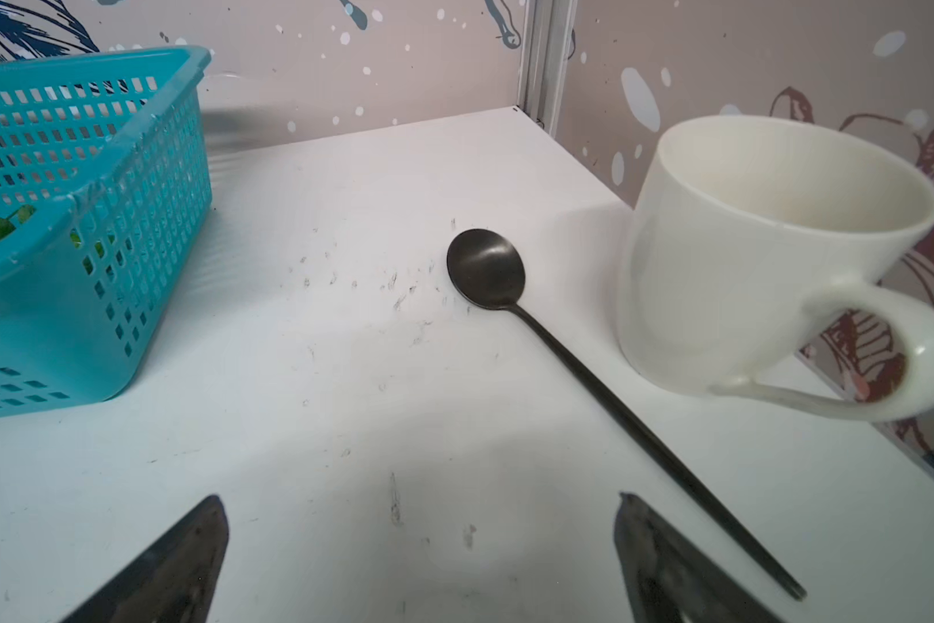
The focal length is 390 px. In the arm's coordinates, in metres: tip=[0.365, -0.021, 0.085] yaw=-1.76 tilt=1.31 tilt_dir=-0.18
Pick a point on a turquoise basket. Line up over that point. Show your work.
Turquoise basket: pixel (19, 329)
Spot straight below the gripper: (428, 601)
Gap right in the picture ≈ -0.160 m
Gap up in the picture ≈ 0.066 m
Picture right, in the arm's axes = (cos(yaw), sin(yaw)) = (cos(-1.76), sin(-1.76)) = (-0.188, -0.982)
Picture up, in the arm's axes = (-sin(yaw), cos(yaw)) = (0.982, -0.188)
Move = gap right × picture right + gap up × picture up = -0.160 × (-0.188, -0.982) + 0.066 × (0.982, -0.188) = (0.095, 0.145) m
New position = tip + move = (0.365, -0.021) + (0.095, 0.145) = (0.460, 0.124) m
Distance to move = √(0.095² + 0.145²) = 0.173 m
Lined up already (within 0.02 m)? 0.173 ≥ 0.02, so no
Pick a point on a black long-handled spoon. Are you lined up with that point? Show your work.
Black long-handled spoon: pixel (484, 259)
Spot straight below the gripper: (428, 601)
Gap right in the picture ≈ 0.037 m
Gap up in the picture ≈ 0.165 m
Picture right, in the arm's axes = (cos(yaw), sin(yaw)) = (cos(-1.76), sin(-1.76)) = (-0.188, -0.982)
Picture up, in the arm's axes = (-sin(yaw), cos(yaw)) = (0.982, -0.188)
Move = gap right × picture right + gap up × picture up = 0.037 × (-0.188, -0.982) + 0.165 × (0.982, -0.188) = (0.155, -0.067) m
New position = tip + move = (0.365, -0.021) + (0.155, -0.067) = (0.520, -0.088) m
Distance to move = √(0.155² + (-0.067)²) = 0.169 m
Lined up (within 0.02 m)? 0.169 ≥ 0.02, so no
